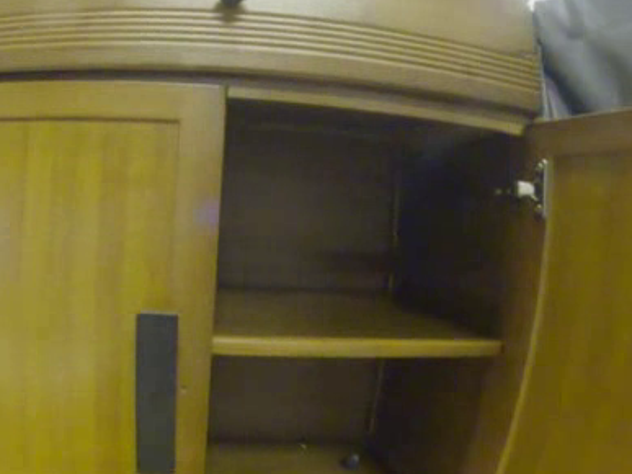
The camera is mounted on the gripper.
1. Which is closer to the camera if you compare the spot at (298, 54) and the spot at (497, 216)?
Of the spot at (497, 216) and the spot at (298, 54), the one nearer the lens is the spot at (298, 54).
2. quick q: the spot at (364, 277) under 20 inches from the cam?
no
3. How far away does the spot at (289, 263) sit from the point where this was shot in inches?
The camera sees the spot at (289, 263) at a depth of 30.8 inches.
